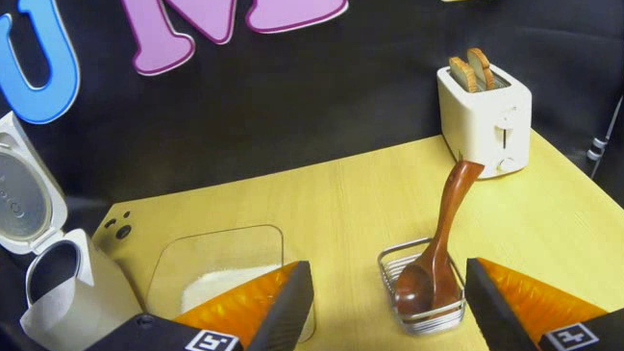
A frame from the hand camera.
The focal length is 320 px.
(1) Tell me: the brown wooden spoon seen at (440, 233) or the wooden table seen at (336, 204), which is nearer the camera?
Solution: the brown wooden spoon
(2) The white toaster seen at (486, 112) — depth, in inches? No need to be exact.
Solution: 15 in
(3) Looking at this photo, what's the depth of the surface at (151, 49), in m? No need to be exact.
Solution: 0.41 m
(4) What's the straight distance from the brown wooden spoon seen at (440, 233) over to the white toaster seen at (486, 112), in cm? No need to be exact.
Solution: 24 cm
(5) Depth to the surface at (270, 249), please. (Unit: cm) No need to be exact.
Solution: 45 cm
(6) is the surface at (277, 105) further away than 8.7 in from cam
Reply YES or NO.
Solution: YES
